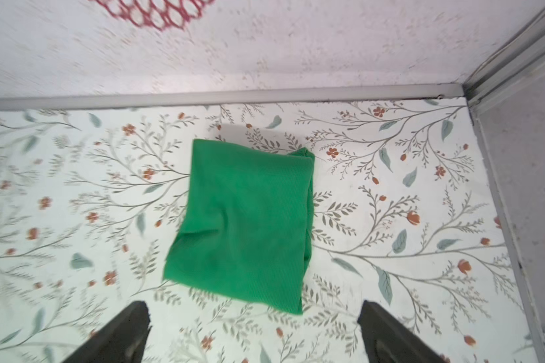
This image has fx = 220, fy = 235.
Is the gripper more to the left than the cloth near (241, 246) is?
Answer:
No
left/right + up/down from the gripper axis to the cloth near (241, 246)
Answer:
Left 14 millimetres; down 76 millimetres
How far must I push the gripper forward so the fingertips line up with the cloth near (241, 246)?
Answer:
130 millimetres
